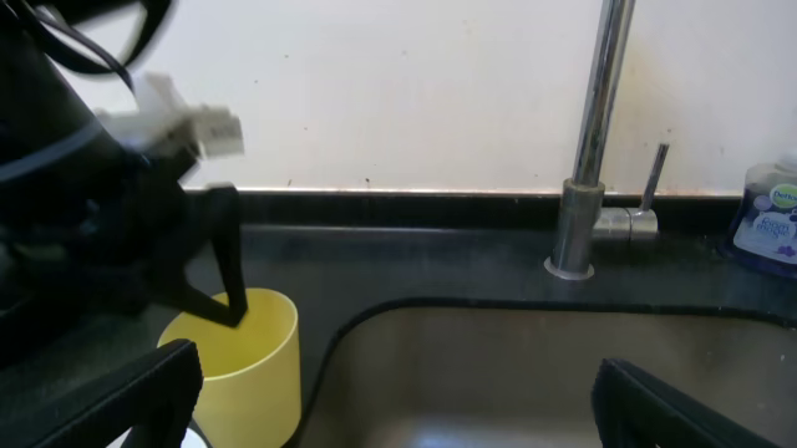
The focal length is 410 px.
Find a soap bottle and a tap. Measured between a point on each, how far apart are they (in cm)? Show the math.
Soap bottle: pixel (760, 244), depth ≈ 41.7 cm
Tap: pixel (588, 222), depth ≈ 37.8 cm
Gap across the image ≈ 19.8 cm
Depth gap = 41.7 − 37.8 = 3.9 cm
Total distance = √(gap across the image² + depth gap²) = √(19.8² + 3.9²) = 20.2 cm
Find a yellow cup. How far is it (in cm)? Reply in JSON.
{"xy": [247, 411], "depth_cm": 22.0}
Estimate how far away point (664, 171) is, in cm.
47.1
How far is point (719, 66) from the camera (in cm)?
41.7
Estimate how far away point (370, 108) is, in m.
0.462
